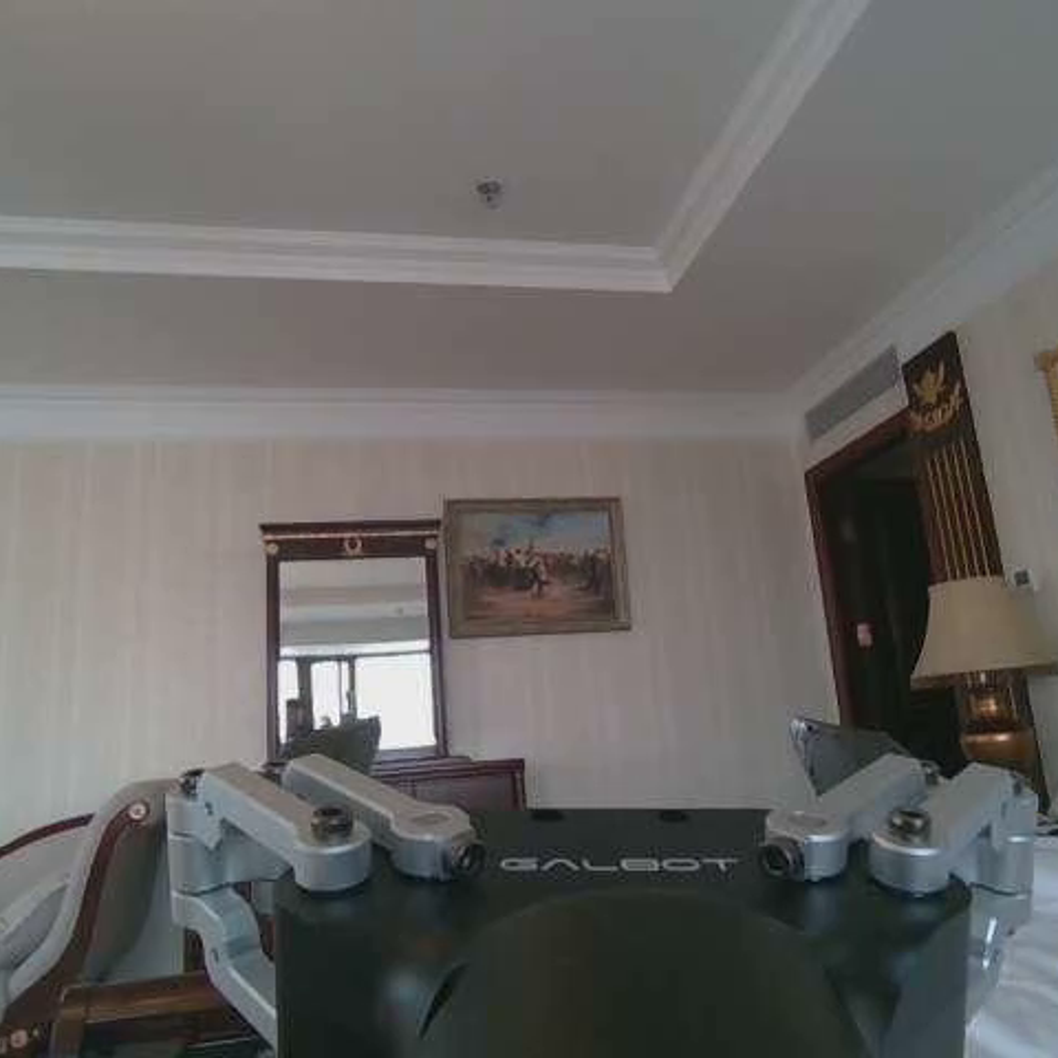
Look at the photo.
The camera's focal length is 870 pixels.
1. Ignore everything else; how wide is the framed painting? [feet]
about 2.6 feet
2. What's the camera's distance to the framed painting? [feet]
about 12.4 feet
3. Could you tell me how far apart the lamp and the framed painting really are? [feet]
about 5.9 feet
4. For this image, determine the depth of the lamp. [feet]
about 8.5 feet
